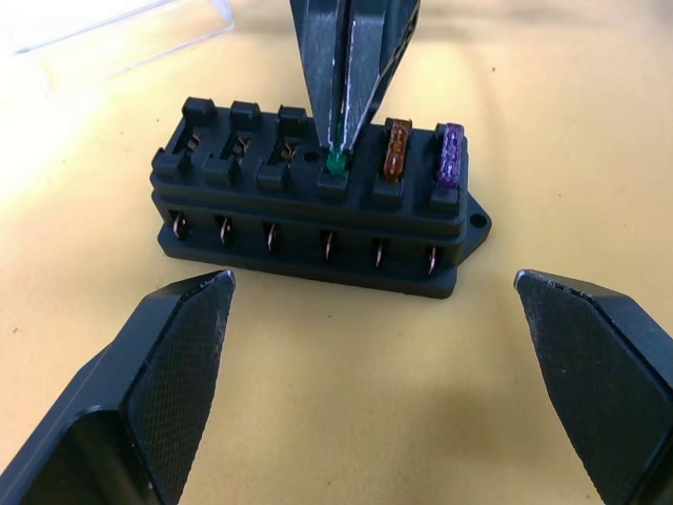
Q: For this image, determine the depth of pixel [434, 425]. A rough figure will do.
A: 10 centimeters
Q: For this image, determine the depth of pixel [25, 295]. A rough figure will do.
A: 13 centimeters
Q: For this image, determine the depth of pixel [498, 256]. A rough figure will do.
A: 13 centimeters
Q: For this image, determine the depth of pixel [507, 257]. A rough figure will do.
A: 13 centimeters
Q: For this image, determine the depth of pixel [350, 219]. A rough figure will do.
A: 11 centimeters
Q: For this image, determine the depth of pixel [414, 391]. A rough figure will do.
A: 11 centimeters
